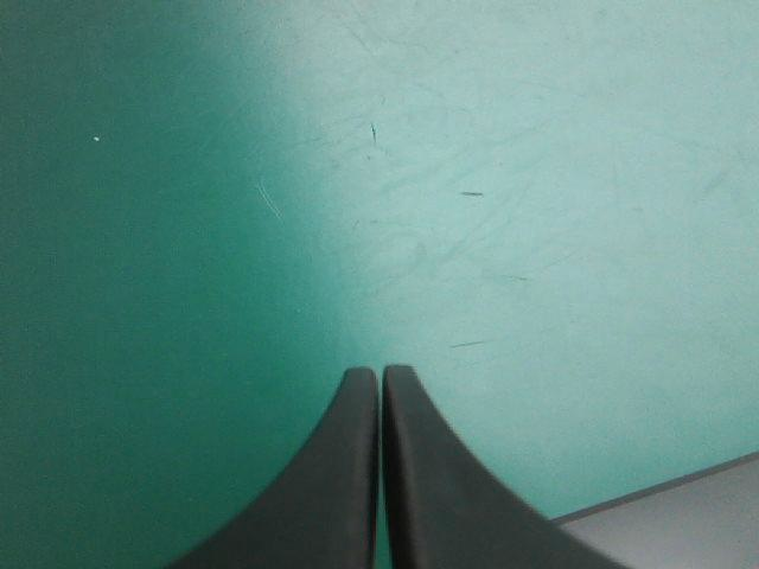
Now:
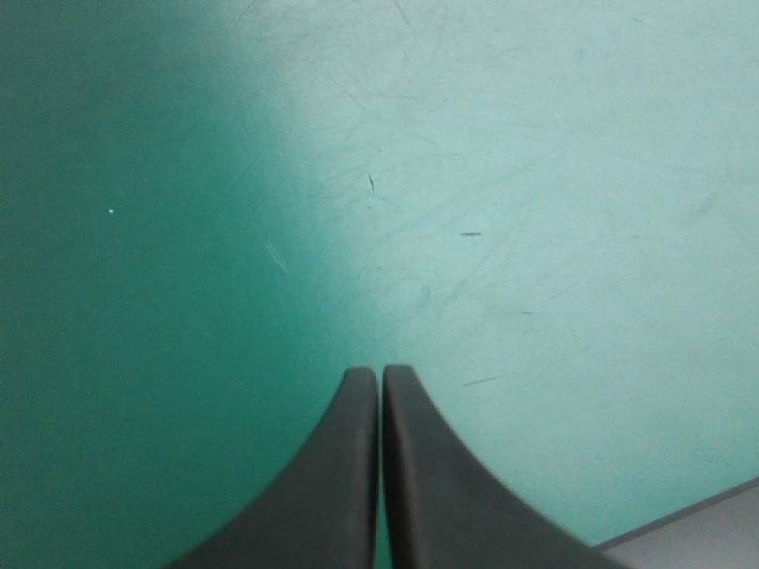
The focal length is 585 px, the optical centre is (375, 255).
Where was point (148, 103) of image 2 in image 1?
[142, 28]
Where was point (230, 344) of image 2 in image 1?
[216, 288]
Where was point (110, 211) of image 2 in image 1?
[96, 140]
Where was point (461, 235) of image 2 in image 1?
[463, 194]
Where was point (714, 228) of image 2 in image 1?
[719, 206]
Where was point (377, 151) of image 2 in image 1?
[382, 99]
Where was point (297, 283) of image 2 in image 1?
[289, 231]
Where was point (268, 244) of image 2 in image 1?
[261, 188]
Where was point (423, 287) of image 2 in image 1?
[420, 244]
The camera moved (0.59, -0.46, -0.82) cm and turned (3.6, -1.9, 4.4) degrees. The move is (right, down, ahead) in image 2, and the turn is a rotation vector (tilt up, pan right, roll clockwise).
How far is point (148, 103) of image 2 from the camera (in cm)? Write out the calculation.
Match in image 1: (142, 28)
Lens distortion: small
Without the rotation = (142, 28) rotated by (-3.6, 1.9, -4.4) degrees = (154, 89)
Disparity in y = 89 - 103 = -14 px
Pixels from centre = 89 - 255 = -166 px
Depth = (focal length * move down - pixels from centre * move ahead) / disparity = (585 * (-0.46) - (-166) * (-0.82)) / (-14) = (-269.1 - 136.12) / (-14) = -405.22 / (-14) = 28.9 cm
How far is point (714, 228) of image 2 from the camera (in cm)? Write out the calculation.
Match in image 1: (719, 206)
Lens distortion: small
Without the rotation = (719, 206) rotated by (-3.6, 1.9, -4.4) degrees = (740, 215)
Disparity in x = 740 - 714 = 26 px
Pixels from centre = 740 - 375 = 365 px
Depth = (focal length * move right - pixels from centre * move ahead) / disparity = (585 * 0.59 - 365 * (-0.82)) / 26 = (345.15 - (-299.3)) / 26 = 644.45 / 26 = 24.8 cm
